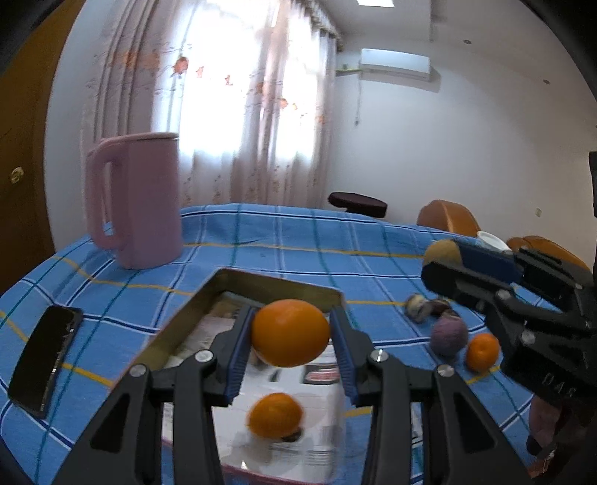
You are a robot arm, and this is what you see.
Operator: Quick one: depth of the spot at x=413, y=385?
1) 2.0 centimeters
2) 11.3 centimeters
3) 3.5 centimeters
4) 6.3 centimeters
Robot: 4)
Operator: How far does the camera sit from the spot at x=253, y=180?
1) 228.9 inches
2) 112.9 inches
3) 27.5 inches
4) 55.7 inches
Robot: 4)
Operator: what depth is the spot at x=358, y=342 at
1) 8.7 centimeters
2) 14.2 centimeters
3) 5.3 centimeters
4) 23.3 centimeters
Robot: 1)
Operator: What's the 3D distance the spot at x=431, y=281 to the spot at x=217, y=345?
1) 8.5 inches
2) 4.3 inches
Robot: 2)
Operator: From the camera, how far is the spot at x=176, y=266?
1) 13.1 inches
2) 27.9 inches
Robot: 1)
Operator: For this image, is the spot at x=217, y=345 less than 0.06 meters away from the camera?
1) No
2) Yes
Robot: 1)
